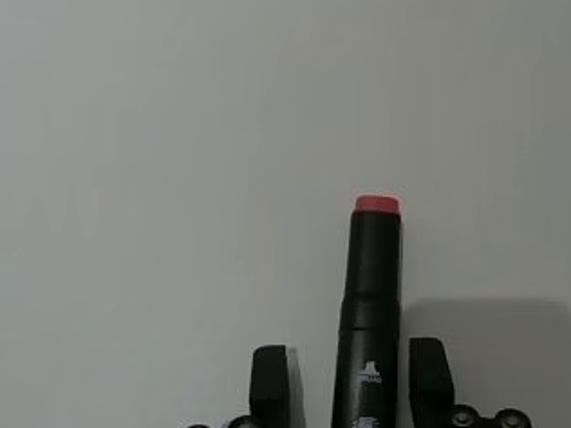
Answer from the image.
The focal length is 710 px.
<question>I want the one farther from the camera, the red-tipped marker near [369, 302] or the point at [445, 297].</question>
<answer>the point at [445, 297]</answer>
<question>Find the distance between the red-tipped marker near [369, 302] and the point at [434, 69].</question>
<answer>around 3.3 inches</answer>
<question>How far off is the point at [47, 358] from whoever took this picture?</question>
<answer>around 7.8 inches</answer>
